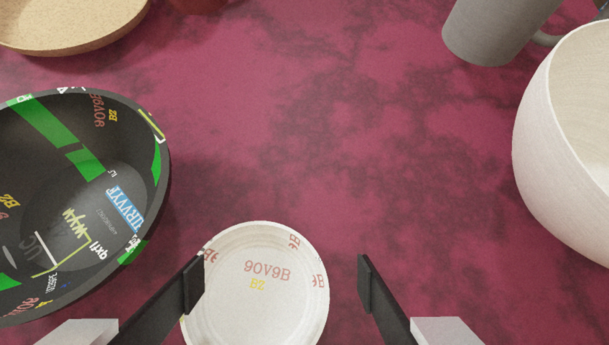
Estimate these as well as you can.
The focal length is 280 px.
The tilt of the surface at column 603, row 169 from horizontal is 0°.
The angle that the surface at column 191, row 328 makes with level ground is 63°.
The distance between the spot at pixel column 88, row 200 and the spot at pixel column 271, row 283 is 136 millimetres.
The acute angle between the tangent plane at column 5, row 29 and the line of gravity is 63°.
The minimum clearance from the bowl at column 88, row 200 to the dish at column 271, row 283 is 27 millimetres.
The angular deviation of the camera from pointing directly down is 26°.
